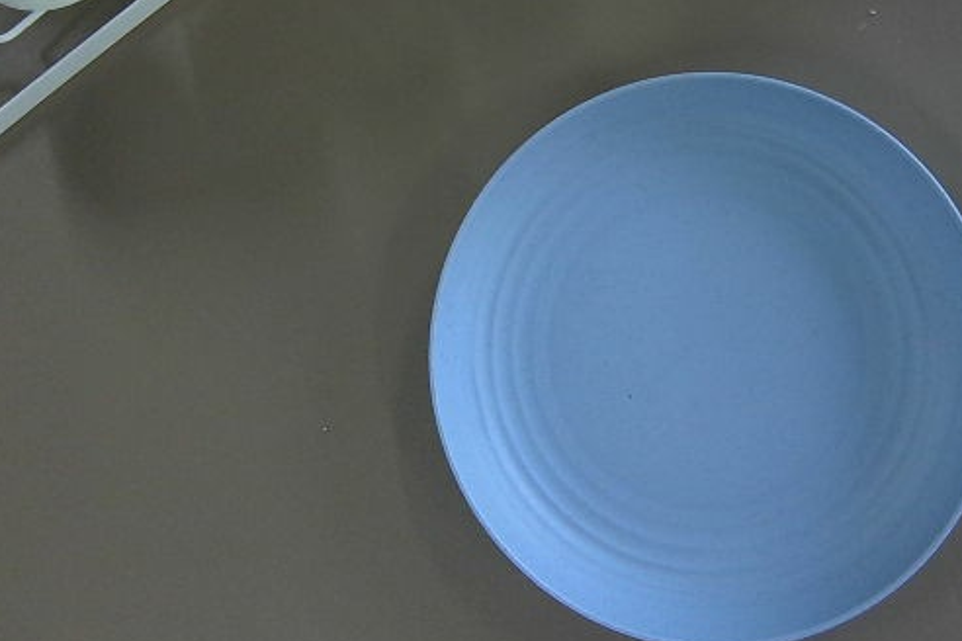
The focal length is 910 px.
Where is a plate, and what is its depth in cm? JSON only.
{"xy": [716, 362], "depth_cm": 38.3}
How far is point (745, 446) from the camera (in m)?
0.379
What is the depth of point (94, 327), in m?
0.396
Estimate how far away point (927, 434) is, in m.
0.370
